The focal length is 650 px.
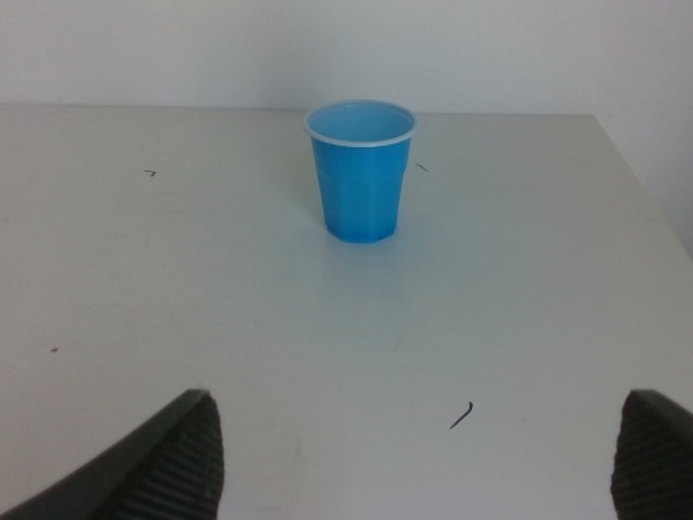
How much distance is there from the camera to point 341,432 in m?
0.311

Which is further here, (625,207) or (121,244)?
(625,207)

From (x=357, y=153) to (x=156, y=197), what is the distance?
183mm

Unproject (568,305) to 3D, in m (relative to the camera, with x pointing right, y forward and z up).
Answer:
(0.134, 0.389, -0.028)

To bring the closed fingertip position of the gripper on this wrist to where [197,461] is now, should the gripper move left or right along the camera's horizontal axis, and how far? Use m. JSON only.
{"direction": "left", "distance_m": 0.037}

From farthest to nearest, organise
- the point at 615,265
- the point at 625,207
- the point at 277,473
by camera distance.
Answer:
the point at 625,207 > the point at 615,265 > the point at 277,473

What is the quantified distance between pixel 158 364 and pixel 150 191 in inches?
7.49

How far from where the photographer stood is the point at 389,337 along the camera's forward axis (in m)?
0.368

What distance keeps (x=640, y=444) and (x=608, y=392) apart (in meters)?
0.243

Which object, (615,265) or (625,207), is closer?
(615,265)

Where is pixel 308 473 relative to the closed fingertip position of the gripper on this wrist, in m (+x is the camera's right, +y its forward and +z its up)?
(-0.031, 0.174, -0.063)

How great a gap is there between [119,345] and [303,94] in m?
0.344

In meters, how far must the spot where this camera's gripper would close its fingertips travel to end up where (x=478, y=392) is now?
0.222

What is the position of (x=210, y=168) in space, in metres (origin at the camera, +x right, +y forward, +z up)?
(-0.109, 0.532, 0.073)

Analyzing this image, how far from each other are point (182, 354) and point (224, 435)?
64 mm

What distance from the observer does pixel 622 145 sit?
65.3 centimetres

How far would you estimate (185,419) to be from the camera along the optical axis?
0.335 ft

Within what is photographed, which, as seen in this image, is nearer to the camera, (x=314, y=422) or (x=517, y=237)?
(x=314, y=422)

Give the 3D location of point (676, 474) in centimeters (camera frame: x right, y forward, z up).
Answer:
(4.8, 9.4, -3.1)

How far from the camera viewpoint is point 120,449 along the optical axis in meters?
0.094

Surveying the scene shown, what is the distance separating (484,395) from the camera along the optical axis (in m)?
0.329

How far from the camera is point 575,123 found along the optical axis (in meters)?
0.616

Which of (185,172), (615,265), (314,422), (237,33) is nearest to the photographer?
(314,422)

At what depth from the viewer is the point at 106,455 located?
92 mm

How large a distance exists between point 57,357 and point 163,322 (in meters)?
0.056

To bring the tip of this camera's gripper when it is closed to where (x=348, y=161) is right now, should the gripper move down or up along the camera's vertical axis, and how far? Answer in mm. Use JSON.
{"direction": "up", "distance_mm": 91}

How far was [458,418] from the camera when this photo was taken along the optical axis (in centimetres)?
31.7
